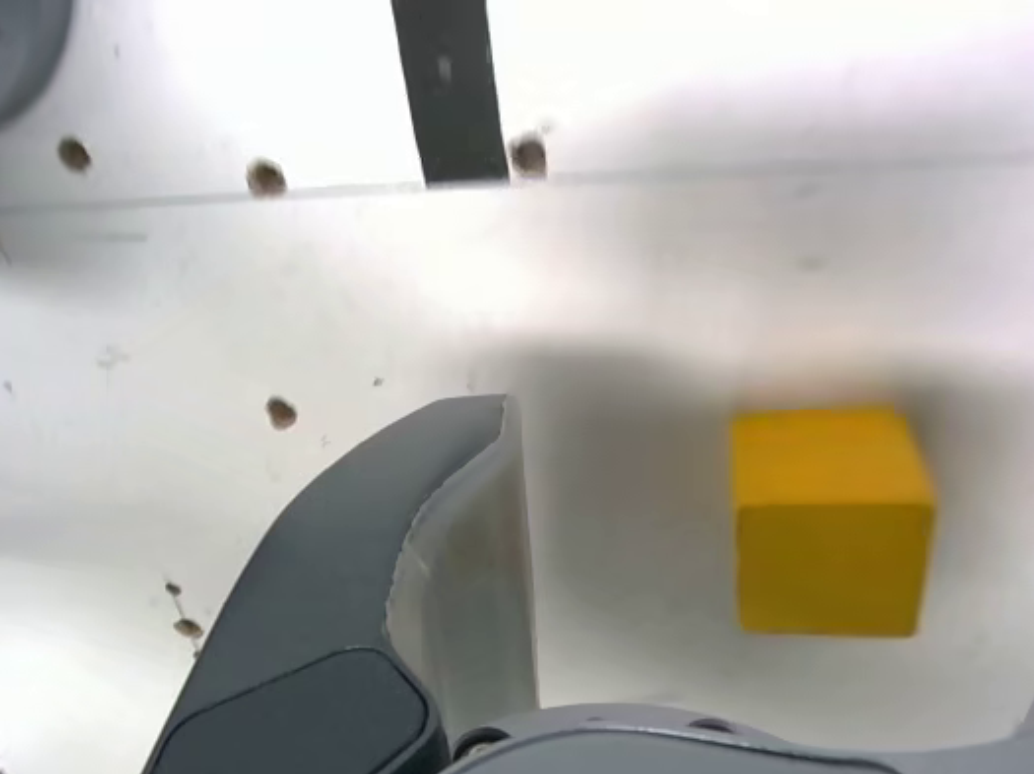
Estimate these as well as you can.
i need the depth for the narrow black strip seen at (452,89)
[centimeters]
16.4
i need the depth for the yellow cube seen at (832,518)
[centimeters]
16.3
What does the yellow cube seen at (832,518) measure across? [centimeters]
4.0
Now find how far the narrow black strip seen at (452,89) is from the yellow cube seen at (832,518). [centimeters]
12.3
